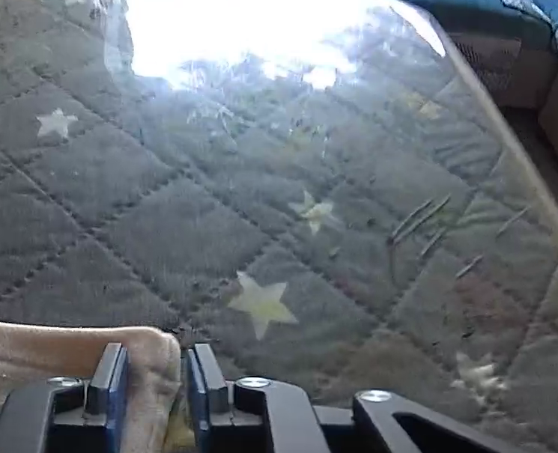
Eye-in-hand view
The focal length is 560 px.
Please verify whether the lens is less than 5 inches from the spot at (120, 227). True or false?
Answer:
false
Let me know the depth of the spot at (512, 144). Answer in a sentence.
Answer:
The distance from the camera to the spot at (512, 144) is 29 centimeters.
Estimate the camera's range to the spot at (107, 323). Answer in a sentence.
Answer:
From where the picture was taken, the spot at (107, 323) is about 18 centimeters away.
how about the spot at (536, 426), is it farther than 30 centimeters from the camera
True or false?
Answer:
false
